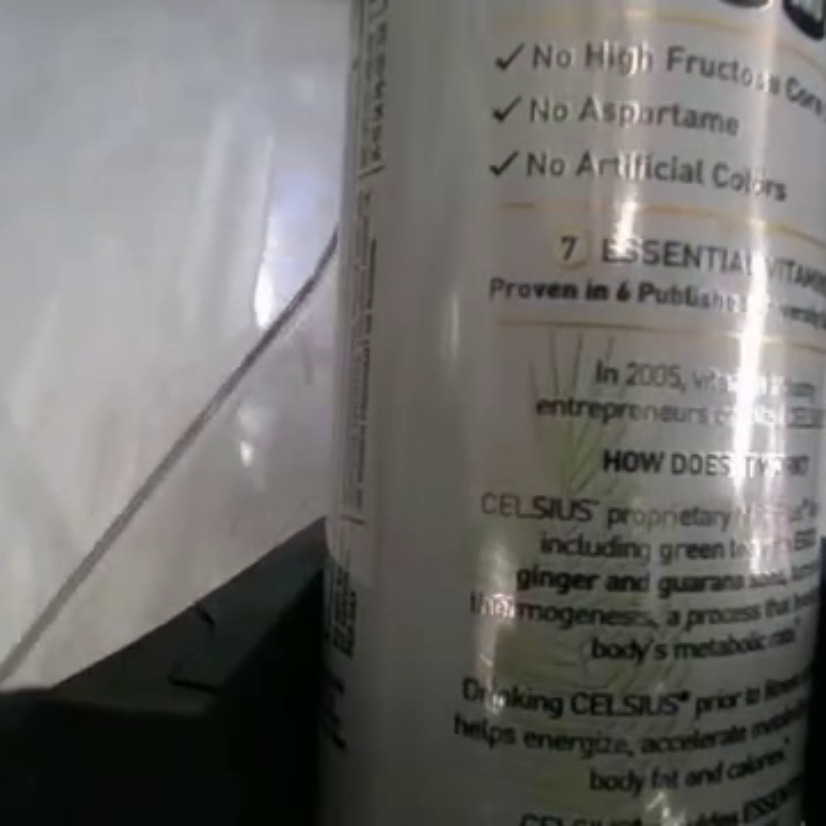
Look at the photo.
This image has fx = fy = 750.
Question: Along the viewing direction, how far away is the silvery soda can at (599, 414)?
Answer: 6.3 cm

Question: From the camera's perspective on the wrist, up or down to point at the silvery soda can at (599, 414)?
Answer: up

